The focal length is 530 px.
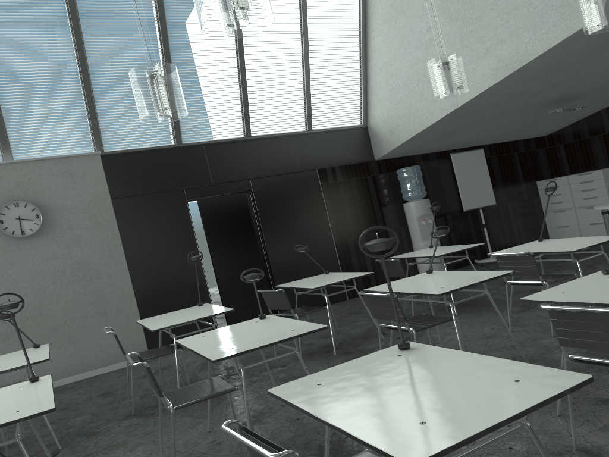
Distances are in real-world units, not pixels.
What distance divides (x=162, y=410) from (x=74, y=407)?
118 centimetres

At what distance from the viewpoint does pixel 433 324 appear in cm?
361

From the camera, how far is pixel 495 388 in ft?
5.31

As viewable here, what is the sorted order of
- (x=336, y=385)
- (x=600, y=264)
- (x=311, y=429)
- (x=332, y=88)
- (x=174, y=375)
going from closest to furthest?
1. (x=336, y=385)
2. (x=311, y=429)
3. (x=174, y=375)
4. (x=600, y=264)
5. (x=332, y=88)

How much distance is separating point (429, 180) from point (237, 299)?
12.7ft

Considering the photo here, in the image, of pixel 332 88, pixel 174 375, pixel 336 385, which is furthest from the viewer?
pixel 332 88

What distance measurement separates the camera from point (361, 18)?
7802 mm

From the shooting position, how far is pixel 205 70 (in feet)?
22.6

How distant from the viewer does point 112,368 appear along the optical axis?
6113 millimetres

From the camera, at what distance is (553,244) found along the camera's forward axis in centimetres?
462

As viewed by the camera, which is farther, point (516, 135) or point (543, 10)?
point (516, 135)

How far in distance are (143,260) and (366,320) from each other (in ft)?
9.29

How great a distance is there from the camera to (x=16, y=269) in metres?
5.74

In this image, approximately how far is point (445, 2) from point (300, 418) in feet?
17.3

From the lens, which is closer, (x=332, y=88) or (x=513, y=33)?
(x=513, y=33)

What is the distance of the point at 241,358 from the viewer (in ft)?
18.0

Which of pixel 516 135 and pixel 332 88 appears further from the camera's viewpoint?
pixel 516 135

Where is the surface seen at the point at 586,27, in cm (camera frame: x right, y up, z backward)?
(209, 149, -392)

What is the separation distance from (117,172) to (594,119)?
796 cm

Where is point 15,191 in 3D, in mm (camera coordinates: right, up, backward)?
(-3179, 403, -5807)

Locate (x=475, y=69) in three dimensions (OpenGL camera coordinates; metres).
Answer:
(2.02, 1.87, -6.23)

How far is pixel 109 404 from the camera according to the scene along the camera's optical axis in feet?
15.5

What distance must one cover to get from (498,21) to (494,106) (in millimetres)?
1398
